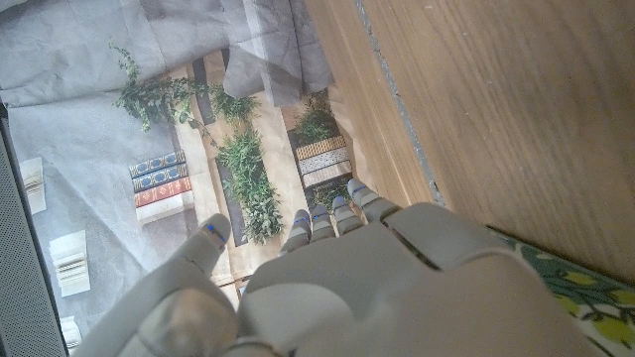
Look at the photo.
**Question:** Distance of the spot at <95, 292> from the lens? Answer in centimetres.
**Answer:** 51 centimetres

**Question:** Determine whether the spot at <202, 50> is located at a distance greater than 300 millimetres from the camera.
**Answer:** yes

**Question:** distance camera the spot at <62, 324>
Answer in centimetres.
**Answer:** 52 centimetres

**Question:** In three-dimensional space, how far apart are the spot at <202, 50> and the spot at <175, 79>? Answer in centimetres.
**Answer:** 11 centimetres

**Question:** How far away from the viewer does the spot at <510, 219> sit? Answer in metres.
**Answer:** 0.17 metres

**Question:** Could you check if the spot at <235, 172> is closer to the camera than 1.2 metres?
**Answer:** yes

